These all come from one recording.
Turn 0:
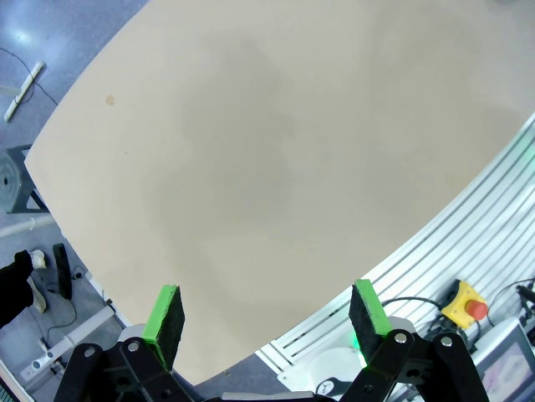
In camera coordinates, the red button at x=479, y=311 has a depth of 46.5 centimeters.
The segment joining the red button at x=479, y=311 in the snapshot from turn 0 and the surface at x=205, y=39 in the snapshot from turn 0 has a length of 69.8 centimeters.
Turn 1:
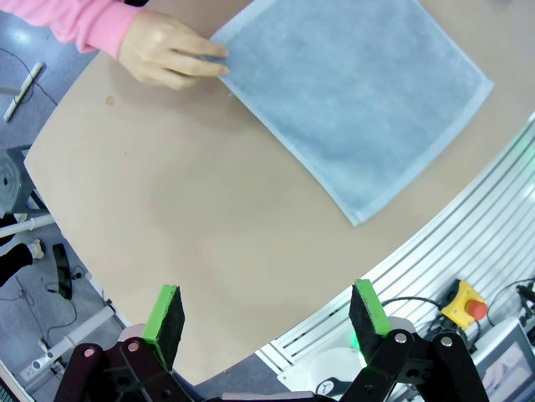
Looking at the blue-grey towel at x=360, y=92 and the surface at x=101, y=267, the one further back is the surface at x=101, y=267.
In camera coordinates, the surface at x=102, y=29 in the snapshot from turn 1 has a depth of 30.3 centimeters.
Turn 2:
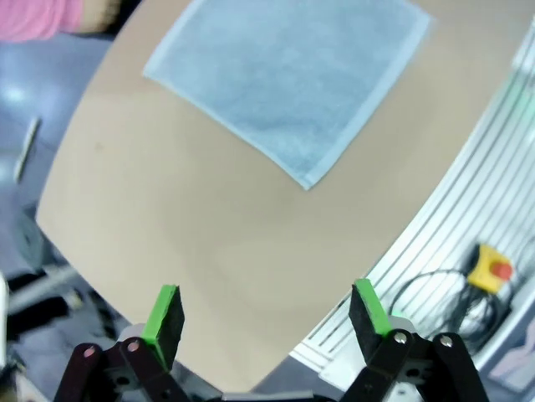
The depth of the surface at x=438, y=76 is 38.0 centimeters.
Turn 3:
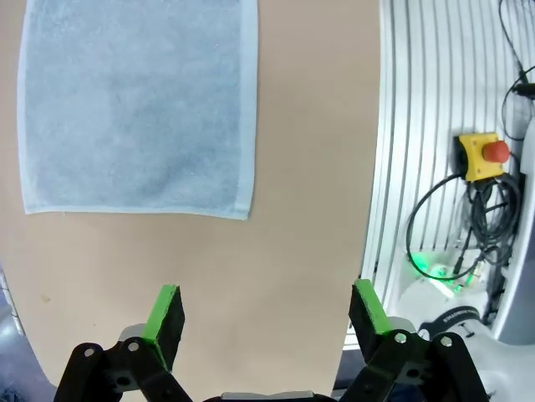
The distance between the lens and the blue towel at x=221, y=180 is 35.3 centimeters.
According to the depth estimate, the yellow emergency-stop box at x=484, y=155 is 41.5 centimeters from the camera.
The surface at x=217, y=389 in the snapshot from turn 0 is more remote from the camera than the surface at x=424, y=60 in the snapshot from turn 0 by 111.7 centimeters.
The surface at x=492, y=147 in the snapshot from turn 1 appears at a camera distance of 39.3 centimeters.
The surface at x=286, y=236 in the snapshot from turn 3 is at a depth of 37.3 centimeters.
